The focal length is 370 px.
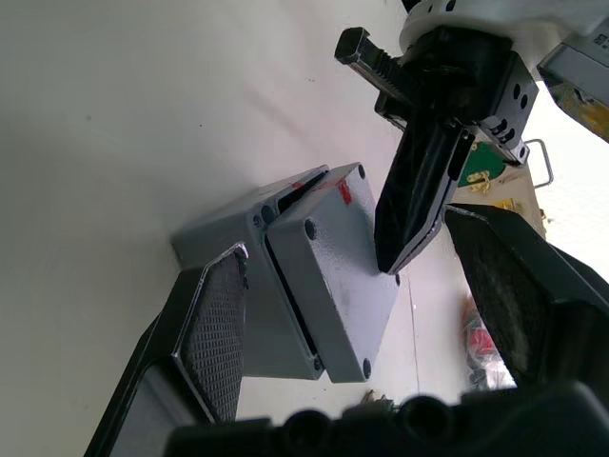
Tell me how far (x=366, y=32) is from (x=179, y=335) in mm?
116

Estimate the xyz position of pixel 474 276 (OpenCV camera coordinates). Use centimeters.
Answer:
(4.0, 1.1, 8.6)

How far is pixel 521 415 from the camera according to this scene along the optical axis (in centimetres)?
4.6

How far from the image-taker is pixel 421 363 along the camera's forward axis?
1.205ft

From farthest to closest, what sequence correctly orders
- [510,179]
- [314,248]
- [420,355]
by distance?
[510,179] > [420,355] > [314,248]

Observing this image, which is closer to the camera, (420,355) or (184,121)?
(184,121)

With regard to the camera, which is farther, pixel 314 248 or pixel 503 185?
pixel 503 185

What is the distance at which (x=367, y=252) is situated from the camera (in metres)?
0.159

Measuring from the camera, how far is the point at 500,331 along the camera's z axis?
0.250ft

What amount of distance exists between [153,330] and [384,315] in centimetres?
11.0

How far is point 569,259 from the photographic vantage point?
0.219 ft

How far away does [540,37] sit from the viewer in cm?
13.6

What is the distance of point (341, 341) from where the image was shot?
122 millimetres

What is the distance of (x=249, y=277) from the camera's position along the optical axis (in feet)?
0.414

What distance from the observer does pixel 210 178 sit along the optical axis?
0.178m

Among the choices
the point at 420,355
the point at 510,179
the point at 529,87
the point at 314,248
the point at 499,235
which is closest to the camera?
the point at 499,235

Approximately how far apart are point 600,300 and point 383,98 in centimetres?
13.4

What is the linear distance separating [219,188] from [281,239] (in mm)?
75

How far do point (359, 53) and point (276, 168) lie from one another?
11.3 centimetres

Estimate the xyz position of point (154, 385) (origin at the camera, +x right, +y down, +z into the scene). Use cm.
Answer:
(-2.4, 2.6, 6.2)

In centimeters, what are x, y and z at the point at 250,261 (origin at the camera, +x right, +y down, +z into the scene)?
(-1.7, 1.1, 12.4)
